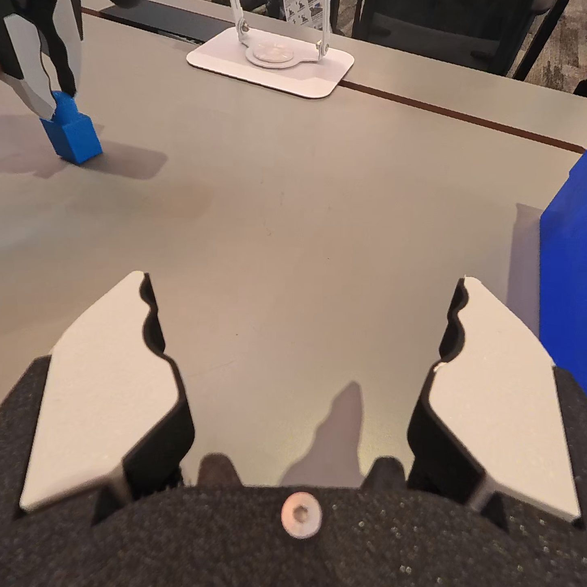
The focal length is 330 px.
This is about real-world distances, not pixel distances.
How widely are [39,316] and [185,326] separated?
0.107 m

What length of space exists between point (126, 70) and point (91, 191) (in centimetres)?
25.5

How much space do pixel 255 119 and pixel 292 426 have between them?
0.368 m

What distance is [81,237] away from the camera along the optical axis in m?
0.294

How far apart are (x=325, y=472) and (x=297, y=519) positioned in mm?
166

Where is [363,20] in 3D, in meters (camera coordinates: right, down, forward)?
(0.233, -0.896, 1.055)

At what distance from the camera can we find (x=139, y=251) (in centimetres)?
28.8

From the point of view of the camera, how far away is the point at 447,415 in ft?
0.222

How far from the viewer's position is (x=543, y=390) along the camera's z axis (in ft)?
0.239

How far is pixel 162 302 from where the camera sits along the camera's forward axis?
26.2cm

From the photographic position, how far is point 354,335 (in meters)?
0.253

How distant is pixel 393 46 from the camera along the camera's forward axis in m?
1.076

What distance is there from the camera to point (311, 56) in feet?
1.655

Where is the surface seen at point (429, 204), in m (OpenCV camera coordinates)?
(0.145, -0.094, 0.340)

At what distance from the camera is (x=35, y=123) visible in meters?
0.384

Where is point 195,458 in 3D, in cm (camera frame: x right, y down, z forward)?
(-5.9, 10.0, 20.2)

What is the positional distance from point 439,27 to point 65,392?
52.93 inches
